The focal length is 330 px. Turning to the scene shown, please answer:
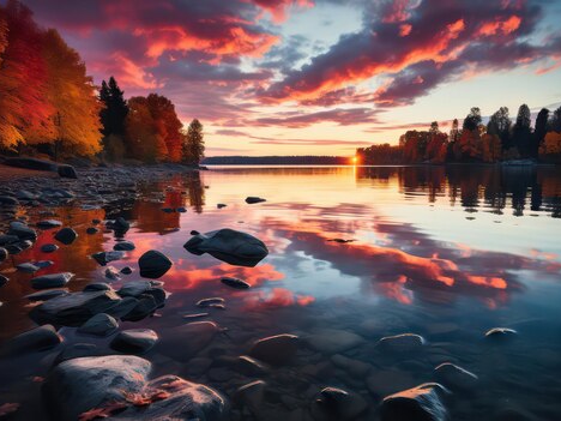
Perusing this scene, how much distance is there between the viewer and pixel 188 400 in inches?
92.1

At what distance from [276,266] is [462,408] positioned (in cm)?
400

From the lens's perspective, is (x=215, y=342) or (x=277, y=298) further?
(x=277, y=298)

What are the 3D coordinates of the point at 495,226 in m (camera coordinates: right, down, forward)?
(6.46, 0.47, 9.22)

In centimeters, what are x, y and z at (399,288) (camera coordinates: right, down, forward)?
(178, 116, 468)

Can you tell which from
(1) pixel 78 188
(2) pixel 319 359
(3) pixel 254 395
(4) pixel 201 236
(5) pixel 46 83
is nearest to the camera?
(3) pixel 254 395

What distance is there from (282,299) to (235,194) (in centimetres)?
1817

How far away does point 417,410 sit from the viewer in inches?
86.5

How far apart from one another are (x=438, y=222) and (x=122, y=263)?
8.76 metres

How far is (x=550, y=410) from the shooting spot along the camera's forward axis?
2.22 metres

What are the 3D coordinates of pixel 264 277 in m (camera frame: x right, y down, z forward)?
(-0.25, 1.12, 5.44)

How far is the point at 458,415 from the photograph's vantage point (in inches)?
88.2

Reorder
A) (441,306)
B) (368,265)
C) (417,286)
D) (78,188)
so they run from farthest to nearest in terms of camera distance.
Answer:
(78,188) → (368,265) → (417,286) → (441,306)

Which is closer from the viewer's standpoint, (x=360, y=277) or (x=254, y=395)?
(x=254, y=395)

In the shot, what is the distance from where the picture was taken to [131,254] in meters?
6.88

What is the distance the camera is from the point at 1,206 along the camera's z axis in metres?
12.6

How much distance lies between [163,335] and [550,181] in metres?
36.5

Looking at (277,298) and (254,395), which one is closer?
(254,395)

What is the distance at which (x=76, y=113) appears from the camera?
33069 mm

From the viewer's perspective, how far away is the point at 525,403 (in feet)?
7.54

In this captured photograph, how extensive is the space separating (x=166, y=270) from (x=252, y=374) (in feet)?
11.5

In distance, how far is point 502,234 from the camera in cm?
805

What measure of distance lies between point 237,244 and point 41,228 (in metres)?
5.80
